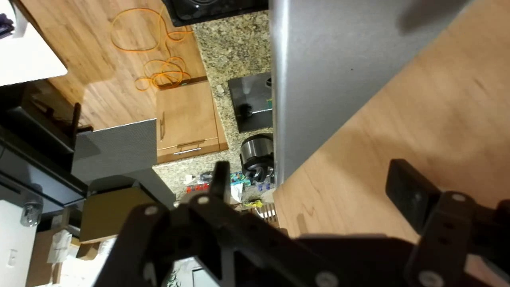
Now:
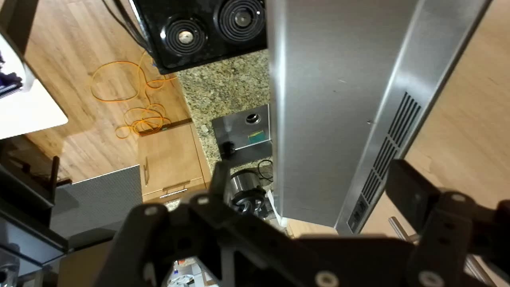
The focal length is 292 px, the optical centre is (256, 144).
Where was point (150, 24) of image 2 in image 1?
out of view
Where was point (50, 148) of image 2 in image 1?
[71, 94]
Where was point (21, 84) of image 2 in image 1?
[13, 28]
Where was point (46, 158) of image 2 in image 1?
[68, 104]
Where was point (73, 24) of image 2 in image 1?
out of view
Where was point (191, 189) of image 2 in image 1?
[204, 149]
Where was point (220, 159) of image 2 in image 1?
[235, 122]
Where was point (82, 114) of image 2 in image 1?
[102, 62]
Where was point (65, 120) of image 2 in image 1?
[65, 71]
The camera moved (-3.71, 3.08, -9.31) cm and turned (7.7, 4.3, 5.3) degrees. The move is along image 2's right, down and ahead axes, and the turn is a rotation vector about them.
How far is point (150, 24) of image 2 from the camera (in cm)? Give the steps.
Same point in image 1: out of view, so can't triangulate
Depth by eye ≈ 112.6 cm
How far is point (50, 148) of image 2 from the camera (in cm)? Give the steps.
Same point in image 1: (71, 94)
Lens distortion: small
With the camera's turn undone = (71, 94) rotated by (-7.7, -4.3, -5.3) degrees = (39, 151)
Disparity in x = 39 - 50 = -11 px
Pixels from centre = 39 - 256 = -217 px
Depth = (focal length * move right - pixels from centre * move ahead) / disparity = (292 * (-3.71) - (-217) * (-9.31)) / (-11) = (-1083.32 - 2020.27) / (-11) = -3103.59 / (-11) = 282.1 cm
